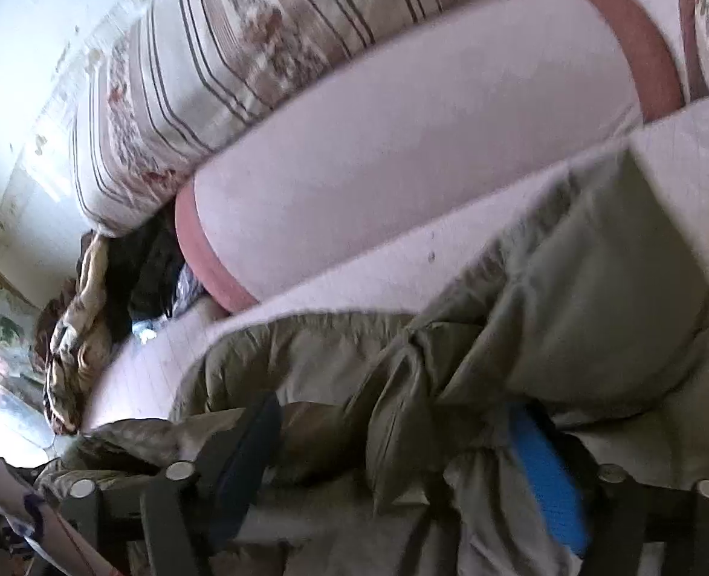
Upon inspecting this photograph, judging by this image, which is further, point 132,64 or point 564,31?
point 132,64

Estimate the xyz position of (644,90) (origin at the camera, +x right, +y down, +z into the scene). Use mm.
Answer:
(356, -258, 311)

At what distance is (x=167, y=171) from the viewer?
1.699ft

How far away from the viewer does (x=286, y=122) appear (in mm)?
452

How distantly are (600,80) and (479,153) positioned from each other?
0.189 metres

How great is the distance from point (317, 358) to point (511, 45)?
0.402 metres

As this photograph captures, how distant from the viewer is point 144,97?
17.38 inches

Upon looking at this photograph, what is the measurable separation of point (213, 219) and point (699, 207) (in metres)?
0.598

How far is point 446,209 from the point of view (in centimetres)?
44.1

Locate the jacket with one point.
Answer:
[582,315]

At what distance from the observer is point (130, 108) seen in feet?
1.489

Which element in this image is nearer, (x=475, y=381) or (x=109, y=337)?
(x=475, y=381)

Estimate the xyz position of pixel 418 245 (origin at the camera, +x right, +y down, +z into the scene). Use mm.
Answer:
(75, -50, 432)

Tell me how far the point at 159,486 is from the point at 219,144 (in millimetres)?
522

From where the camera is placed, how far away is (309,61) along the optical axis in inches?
16.27

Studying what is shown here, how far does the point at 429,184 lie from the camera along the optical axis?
16.88 inches

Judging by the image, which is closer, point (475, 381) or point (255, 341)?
point (475, 381)

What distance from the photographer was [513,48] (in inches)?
13.38
